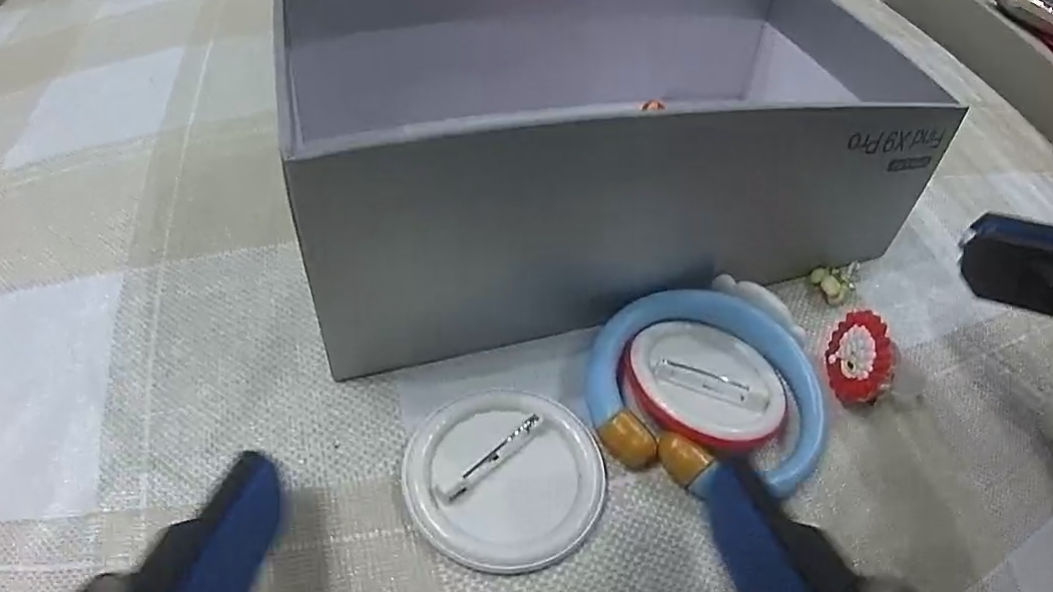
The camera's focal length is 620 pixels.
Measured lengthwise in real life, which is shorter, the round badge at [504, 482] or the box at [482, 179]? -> the round badge
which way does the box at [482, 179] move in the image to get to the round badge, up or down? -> down
